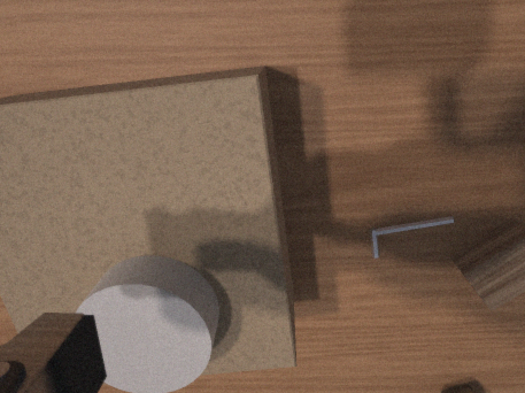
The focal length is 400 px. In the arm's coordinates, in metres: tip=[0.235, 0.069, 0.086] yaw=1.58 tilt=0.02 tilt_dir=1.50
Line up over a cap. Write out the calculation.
Cap: pixel (153, 323)
Going straight down, the gripper lands at: (304, 183)
Error right in the image ≈ -0.057 m
Error up in the image ≈ -0.026 m
Image right, in the arm's axes = (cos(yaw), sin(yaw)) = (cos(1.58), sin(1.58)) = (-0.009, 1.000)
Image up, in the arm's axes = (-sin(yaw), cos(yaw)) = (-1.000, -0.009)
Move = error right × image right + error up × image up = -0.057 × (-0.009, 1.000) + (-0.026) × (-1.000, -0.009) = (0.027, -0.057) m
Goal = tip + move = (0.235, 0.069) + (0.027, -0.057) = (0.262, 0.012) m
Length of the move = √(0.027² + (-0.057)²) = 0.063 m
Lined up before the move (within 0.02 m)? 0.063 ≥ 0.02, so no
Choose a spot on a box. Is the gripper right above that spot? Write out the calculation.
Box: pixel (130, 198)
Going straight down, the gripper lands at: (304, 183)
Error right in the image ≈ -0.066 m
Error up in the image ≈ 0.014 m (measured parallel to the ground, though from here the point appears below the landing spot)
Image right, in the arm's axes = (cos(yaw), sin(yaw)) = (cos(1.58), sin(1.58)) = (-0.009, 1.000)
Image up, in the arm's axes = (-sin(yaw), cos(yaw)) = (-1.000, -0.009)
Move = error right × image right + error up × image up = -0.066 × (-0.009, 1.000) + 0.014 × (-1.000, -0.009) = (-0.013, -0.066) m
Goal = tip + move = (0.235, 0.069) + (-0.013, -0.066) = (0.222, 0.003) m
Length of the move = √((-0.013)² + (-0.066)²) = 0.067 m
Lined up (within 0.02 m)? 0.067 ≥ 0.02, so no
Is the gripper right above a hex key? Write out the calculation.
Hex key: pixel (403, 228)
Going straight down, the gripper lands at: (304, 183)
Error right in the image ≈ 0.053 m
Error up in the image ≈ -0.023 m
Image right, in the arm's axes = (cos(yaw), sin(yaw)) = (cos(1.58), sin(1.58)) = (-0.009, 1.000)
Image up, in the arm's axes = (-sin(yaw), cos(yaw)) = (-1.000, -0.009)
Move = error right × image right + error up × image up = 0.053 × (-0.009, 1.000) + (-0.023) × (-1.000, -0.009) = (0.023, 0.053) m
Goal = tip + move = (0.235, 0.069) + (0.023, 0.053) = (0.258, 0.122) m
Length of the move = √(0.023² + 0.053²) = 0.058 m
Lined up (within 0.02 m)? 0.058 ≥ 0.02, so no
